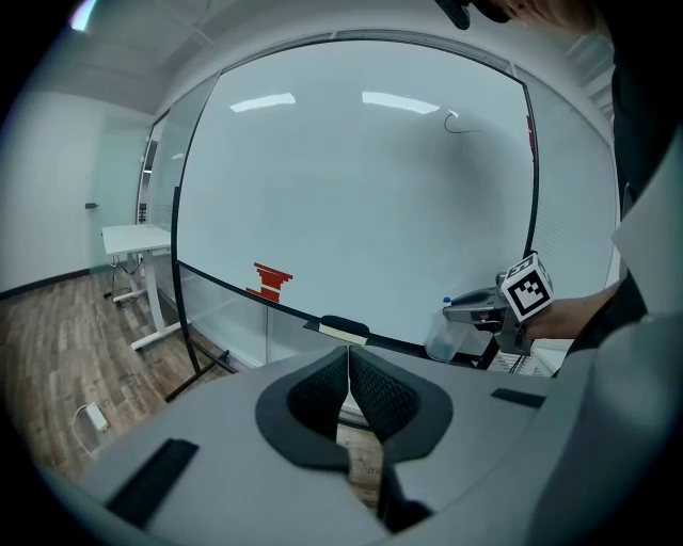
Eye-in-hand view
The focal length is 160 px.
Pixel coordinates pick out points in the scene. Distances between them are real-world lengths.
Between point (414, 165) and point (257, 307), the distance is ninety-seven centimetres.
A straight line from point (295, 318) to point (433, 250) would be seventy-three centimetres long.
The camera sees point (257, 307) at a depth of eighty-six centimetres.
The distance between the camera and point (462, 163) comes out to twenty-seven centimetres.
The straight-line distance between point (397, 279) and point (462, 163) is thirty-one centimetres.
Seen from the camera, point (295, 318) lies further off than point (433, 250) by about forty-nine centimetres.
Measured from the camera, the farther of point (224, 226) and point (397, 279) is point (224, 226).
